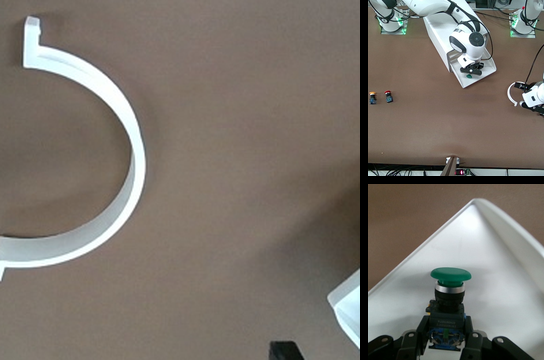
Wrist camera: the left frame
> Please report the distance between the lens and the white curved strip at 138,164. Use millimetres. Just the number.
360
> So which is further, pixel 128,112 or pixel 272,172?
pixel 272,172
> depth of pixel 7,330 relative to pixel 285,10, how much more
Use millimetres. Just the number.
97
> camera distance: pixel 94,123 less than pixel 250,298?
yes
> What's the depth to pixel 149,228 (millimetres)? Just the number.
413
